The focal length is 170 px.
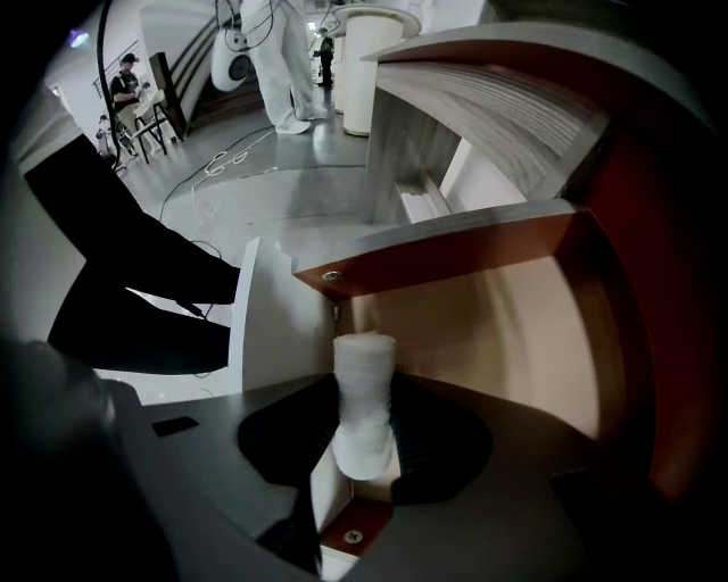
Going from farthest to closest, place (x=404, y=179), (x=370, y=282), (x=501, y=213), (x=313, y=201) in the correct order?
(x=313, y=201)
(x=404, y=179)
(x=370, y=282)
(x=501, y=213)

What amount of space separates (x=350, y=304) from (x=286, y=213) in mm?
881

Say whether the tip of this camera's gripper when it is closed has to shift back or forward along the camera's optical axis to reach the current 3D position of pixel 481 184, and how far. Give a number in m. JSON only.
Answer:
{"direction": "forward", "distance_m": 0.341}

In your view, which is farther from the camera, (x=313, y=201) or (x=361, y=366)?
(x=313, y=201)

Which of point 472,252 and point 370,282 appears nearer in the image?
point 472,252

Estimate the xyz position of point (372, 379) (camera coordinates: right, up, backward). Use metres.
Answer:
(0.004, -0.054, -0.094)

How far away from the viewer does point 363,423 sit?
92 millimetres

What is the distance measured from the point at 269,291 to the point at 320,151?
3.023 ft

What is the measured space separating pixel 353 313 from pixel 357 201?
795 mm

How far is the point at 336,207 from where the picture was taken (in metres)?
0.824

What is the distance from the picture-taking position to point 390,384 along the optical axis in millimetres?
98

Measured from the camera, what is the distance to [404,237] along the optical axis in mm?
84

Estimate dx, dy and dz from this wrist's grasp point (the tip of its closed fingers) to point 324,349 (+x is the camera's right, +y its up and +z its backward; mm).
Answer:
(-25, 5, -19)

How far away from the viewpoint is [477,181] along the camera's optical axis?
0.462 metres

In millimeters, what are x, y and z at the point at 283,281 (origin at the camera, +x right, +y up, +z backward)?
(-49, 4, -96)

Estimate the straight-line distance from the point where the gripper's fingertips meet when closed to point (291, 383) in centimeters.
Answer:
4.3

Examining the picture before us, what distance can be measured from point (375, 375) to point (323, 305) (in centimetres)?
7.0

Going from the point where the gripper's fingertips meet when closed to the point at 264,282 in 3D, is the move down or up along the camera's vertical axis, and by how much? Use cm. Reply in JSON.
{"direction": "up", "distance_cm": 5.6}

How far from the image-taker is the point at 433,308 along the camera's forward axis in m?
0.128

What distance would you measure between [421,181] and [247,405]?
0.789 metres

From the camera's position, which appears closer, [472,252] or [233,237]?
[472,252]

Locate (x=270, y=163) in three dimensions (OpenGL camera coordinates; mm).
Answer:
(-455, 590, -643)

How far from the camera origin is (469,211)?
0.075 metres

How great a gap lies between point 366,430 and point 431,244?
11.9cm

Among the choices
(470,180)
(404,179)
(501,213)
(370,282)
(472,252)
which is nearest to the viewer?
(501,213)

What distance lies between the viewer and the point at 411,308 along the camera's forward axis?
0.442ft

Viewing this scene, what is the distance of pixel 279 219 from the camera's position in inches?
33.52
